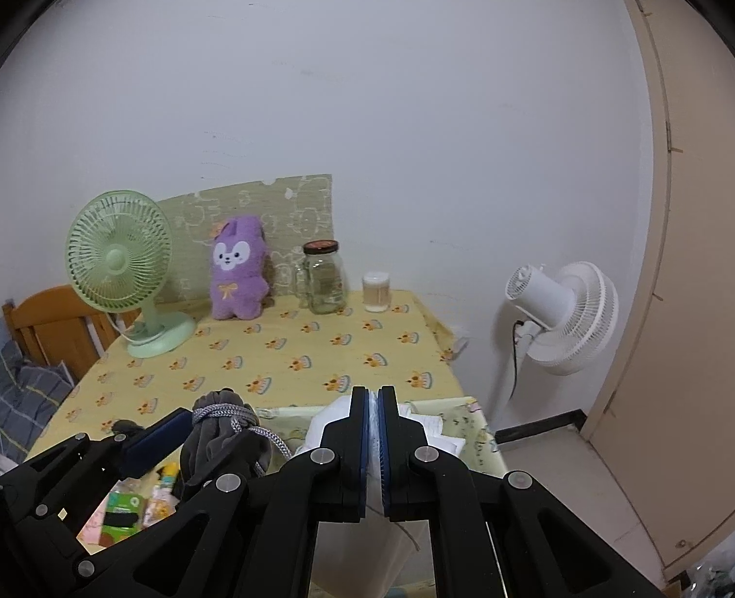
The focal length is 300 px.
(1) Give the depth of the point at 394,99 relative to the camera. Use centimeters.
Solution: Approximately 55.3 cm
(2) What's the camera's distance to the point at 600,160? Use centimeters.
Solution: Approximately 61.4 cm
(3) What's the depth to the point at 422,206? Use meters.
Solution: Approximately 0.657 m
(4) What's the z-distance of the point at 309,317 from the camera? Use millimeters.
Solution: Approximately 599 mm
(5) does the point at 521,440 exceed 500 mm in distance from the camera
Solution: Yes
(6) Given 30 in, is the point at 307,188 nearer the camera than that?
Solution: Yes
